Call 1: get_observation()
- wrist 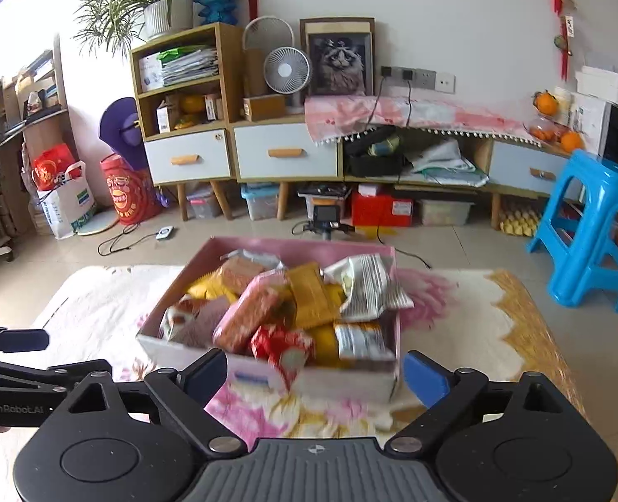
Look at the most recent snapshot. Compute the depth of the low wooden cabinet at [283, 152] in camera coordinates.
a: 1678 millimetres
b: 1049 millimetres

b

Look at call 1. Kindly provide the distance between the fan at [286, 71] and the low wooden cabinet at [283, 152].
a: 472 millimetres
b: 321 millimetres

b

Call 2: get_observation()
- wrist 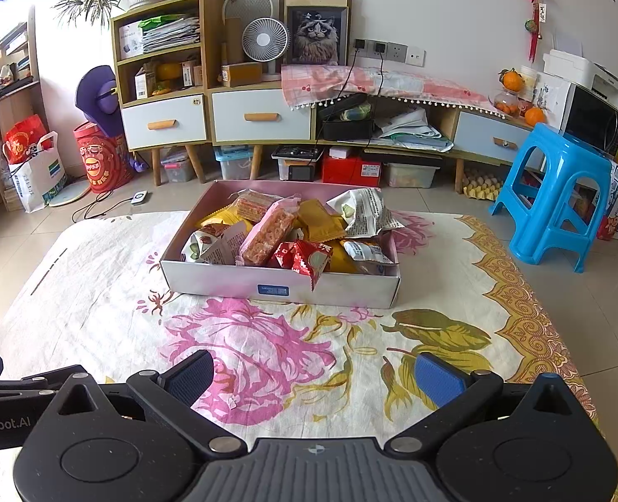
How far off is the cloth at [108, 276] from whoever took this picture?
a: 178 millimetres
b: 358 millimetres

b

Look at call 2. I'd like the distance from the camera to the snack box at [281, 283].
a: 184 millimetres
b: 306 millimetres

b

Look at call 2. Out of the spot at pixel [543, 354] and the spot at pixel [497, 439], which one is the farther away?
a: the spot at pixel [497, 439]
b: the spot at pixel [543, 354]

b

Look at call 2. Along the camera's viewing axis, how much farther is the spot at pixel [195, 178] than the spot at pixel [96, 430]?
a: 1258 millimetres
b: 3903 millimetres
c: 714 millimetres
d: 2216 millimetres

a

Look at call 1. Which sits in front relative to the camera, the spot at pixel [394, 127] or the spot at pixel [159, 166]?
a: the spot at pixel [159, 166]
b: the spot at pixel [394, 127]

b

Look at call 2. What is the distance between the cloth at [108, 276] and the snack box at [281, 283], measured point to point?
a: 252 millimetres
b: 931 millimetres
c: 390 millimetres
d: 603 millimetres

a

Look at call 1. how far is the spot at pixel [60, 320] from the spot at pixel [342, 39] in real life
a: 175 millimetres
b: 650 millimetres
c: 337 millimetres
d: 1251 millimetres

d

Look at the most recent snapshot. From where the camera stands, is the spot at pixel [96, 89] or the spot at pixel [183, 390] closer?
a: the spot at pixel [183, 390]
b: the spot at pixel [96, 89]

a

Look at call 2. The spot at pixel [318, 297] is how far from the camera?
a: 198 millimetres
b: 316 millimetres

b

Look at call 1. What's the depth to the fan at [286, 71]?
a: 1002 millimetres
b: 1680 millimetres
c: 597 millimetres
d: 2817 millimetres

a

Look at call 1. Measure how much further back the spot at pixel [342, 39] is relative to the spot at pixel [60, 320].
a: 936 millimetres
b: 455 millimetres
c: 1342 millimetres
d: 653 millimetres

d

